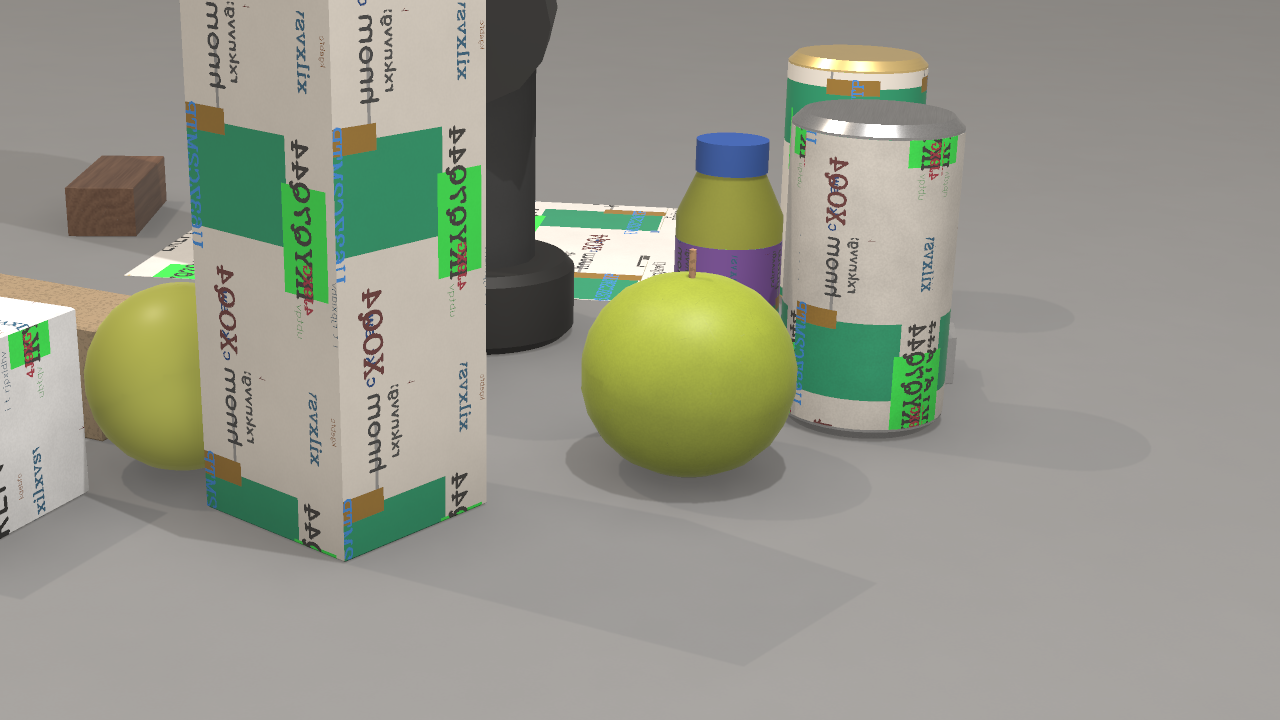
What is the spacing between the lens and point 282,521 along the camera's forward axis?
559 mm

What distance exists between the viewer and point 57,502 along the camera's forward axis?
57.8 centimetres

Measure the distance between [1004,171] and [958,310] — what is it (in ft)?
1.181

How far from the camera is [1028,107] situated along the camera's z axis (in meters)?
1.433

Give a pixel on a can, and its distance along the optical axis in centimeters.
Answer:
(871, 263), 63.9 centimeters

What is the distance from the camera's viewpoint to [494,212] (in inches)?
29.50

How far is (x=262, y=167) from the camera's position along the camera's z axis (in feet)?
1.722

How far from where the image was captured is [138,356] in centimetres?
57.8

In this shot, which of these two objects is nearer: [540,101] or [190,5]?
[190,5]

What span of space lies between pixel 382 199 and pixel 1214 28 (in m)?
1.707

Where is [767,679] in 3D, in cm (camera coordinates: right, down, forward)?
(3.5, 8.9, 47.9)

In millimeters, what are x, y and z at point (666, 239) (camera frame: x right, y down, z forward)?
(15, -67, 961)

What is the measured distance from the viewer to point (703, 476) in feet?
2.021

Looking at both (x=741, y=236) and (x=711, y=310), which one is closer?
(x=711, y=310)

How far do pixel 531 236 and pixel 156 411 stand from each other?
0.235m

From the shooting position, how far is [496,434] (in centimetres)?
65.8

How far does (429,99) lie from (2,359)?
0.521 feet

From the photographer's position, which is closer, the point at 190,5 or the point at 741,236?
the point at 190,5
